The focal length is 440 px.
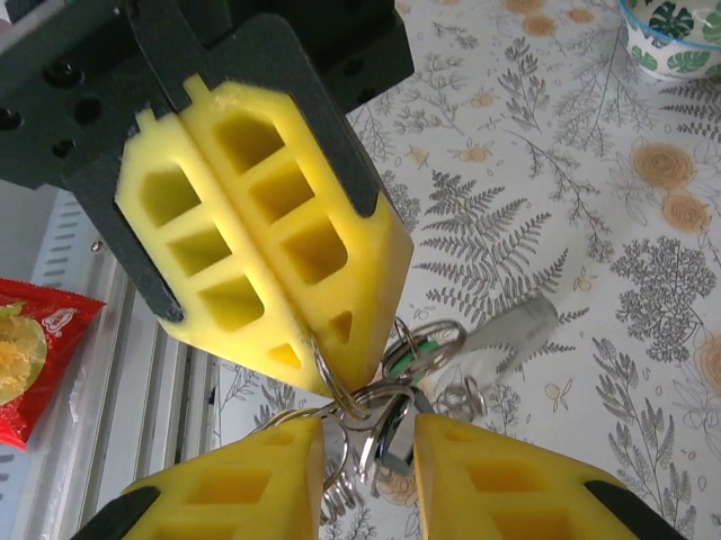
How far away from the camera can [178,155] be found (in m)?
0.079

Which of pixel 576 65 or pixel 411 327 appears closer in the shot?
pixel 411 327

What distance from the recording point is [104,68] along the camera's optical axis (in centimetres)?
8.6

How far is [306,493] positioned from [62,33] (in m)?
0.093

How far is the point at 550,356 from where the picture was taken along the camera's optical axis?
0.262 metres

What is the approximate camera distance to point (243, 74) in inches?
3.02

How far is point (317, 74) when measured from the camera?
0.077 metres

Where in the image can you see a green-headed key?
(399, 365)

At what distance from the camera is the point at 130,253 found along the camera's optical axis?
0.084 metres

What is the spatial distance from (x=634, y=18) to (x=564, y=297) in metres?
0.206

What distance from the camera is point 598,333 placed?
26.5 centimetres

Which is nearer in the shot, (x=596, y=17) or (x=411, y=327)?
(x=411, y=327)

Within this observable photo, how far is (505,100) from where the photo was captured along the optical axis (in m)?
0.358

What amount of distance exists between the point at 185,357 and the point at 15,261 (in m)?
0.175

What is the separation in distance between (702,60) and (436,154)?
0.189m

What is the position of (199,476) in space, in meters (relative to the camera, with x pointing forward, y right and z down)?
(0.068, -0.025, 0.032)

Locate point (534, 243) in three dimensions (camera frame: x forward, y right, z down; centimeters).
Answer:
(29.7, 11.5, -1.8)

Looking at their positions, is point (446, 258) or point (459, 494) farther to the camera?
point (446, 258)

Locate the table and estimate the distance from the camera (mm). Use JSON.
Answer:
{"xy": [541, 203], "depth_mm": 310}
